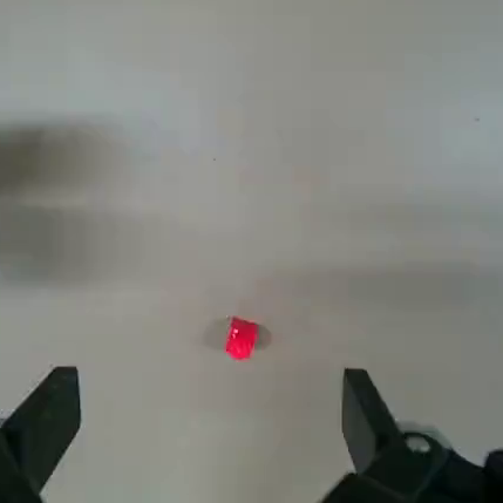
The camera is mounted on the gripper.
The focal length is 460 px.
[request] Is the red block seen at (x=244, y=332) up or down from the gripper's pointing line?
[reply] down
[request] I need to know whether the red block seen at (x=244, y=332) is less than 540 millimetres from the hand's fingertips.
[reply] yes
